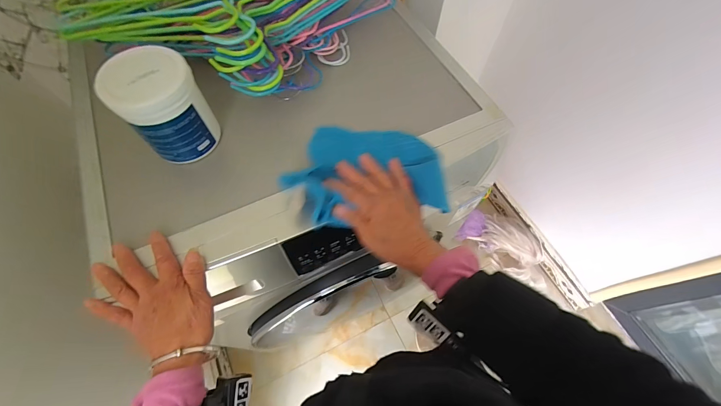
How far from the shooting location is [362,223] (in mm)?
366

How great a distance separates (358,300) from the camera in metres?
1.050

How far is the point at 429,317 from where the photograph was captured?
0.334m

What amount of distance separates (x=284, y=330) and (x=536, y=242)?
943 mm

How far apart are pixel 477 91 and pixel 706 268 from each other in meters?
0.840

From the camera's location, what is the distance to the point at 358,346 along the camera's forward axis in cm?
110.3

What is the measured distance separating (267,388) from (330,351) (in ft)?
0.747

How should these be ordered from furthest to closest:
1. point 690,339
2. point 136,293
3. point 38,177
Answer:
1. point 690,339
2. point 38,177
3. point 136,293

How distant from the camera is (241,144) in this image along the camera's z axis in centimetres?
49.1

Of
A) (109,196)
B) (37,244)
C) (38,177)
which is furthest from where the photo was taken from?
(38,177)

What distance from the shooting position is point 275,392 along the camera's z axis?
1.016 meters

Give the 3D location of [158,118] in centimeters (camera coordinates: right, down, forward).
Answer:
(-22.3, -9.4, 34.7)

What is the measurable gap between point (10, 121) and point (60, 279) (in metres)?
0.351

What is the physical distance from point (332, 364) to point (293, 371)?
0.427 ft

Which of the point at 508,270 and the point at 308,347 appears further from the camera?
the point at 508,270

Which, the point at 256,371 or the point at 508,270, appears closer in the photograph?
the point at 256,371

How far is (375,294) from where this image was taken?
107.9 centimetres

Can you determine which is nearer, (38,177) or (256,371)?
(38,177)

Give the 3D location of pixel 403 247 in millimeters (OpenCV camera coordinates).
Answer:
(47, 48, 342)

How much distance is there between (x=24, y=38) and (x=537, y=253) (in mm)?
1469

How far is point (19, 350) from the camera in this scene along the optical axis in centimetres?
42.7

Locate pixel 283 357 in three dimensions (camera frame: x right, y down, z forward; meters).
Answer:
(-0.255, 0.512, 1.042)

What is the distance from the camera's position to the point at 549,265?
45.35 inches
